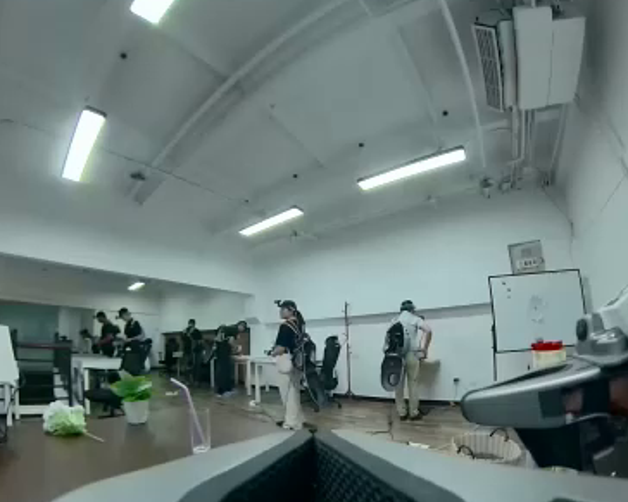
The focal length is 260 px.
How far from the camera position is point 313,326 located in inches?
180.21

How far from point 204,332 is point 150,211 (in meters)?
2.963

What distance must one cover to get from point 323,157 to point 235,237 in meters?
2.816

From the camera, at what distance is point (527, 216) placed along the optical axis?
316.6 cm

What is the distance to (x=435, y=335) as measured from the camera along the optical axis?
3496 millimetres

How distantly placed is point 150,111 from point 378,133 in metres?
2.680

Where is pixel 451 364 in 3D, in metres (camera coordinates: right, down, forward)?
(2.002, 1.570, 3.264)

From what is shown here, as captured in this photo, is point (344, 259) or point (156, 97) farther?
point (344, 259)

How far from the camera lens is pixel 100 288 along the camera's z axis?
14.192 ft

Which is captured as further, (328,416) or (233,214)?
(233,214)

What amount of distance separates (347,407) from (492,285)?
262.4cm

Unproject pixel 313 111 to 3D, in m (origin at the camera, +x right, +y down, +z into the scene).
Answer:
(-0.004, -1.565, 2.837)

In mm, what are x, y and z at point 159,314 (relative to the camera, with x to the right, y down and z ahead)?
(-3517, 1345, 5250)

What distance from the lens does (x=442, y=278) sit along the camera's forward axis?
360.5 cm

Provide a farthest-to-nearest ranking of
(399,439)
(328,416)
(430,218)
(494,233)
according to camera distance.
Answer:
1. (430,218)
2. (494,233)
3. (328,416)
4. (399,439)

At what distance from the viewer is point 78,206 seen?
3160 mm

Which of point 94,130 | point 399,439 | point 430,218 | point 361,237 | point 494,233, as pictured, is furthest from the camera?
point 361,237

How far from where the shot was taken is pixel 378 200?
4.130 meters

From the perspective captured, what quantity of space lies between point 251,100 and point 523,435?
3152mm

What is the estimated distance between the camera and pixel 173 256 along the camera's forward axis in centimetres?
431.0

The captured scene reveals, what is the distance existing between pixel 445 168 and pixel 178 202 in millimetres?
4185

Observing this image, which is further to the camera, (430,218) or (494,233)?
(430,218)

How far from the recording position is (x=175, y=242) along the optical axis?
440.4cm
